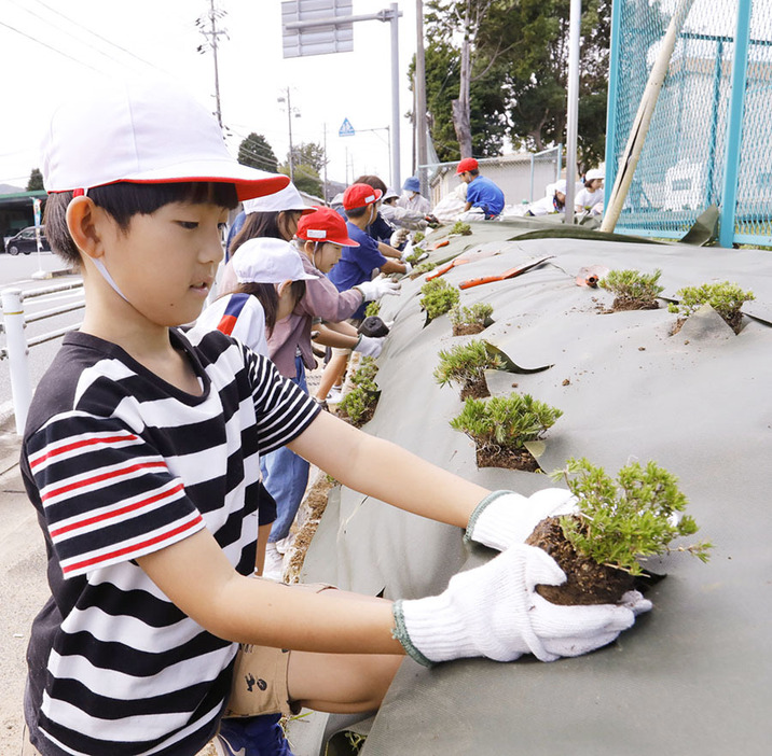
Physically, the white work glove located at (x=509, y=615) is about 23.1 centimetres in length.
A ruler laid along the white baseball cap located at (x=140, y=140) would read about 23.4 centimetres.
Side to side, the width of the white work glove located at (x=509, y=615) is about 10.0 centimetres.
